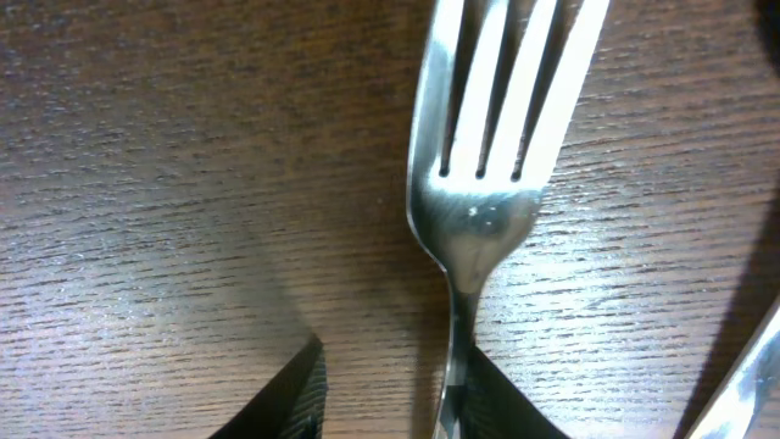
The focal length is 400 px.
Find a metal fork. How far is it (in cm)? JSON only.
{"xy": [472, 207], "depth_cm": 7.1}
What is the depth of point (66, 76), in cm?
6.4
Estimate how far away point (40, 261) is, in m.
0.08
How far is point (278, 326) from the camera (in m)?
0.09
